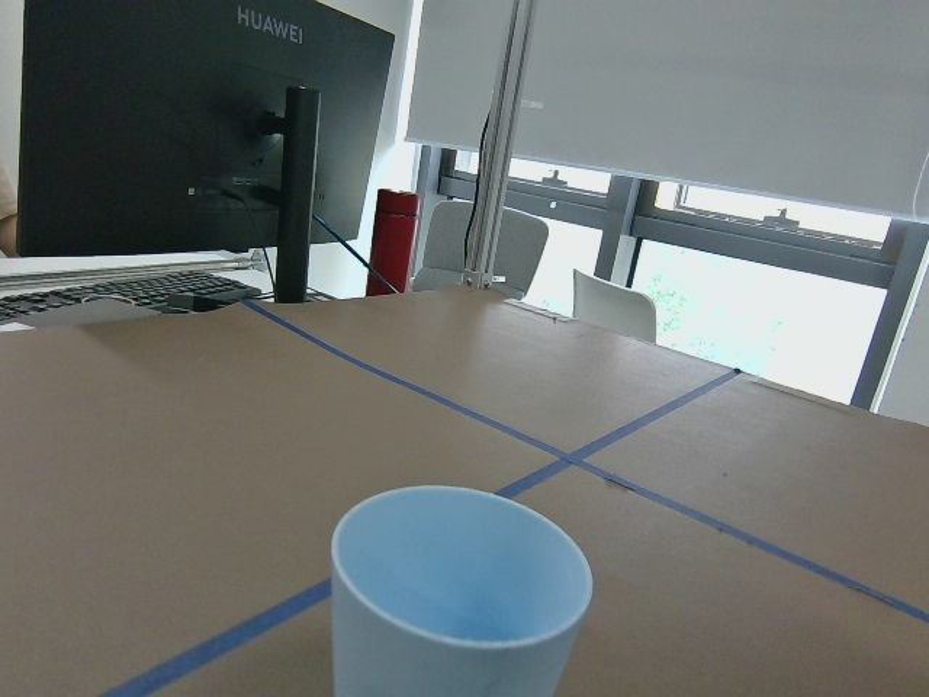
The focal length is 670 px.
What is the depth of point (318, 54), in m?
0.85
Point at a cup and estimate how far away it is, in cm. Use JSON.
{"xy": [482, 587], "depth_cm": 25.2}
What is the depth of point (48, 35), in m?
0.58
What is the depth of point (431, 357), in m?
0.65
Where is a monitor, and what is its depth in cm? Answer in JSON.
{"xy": [156, 134], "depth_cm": 69.3}
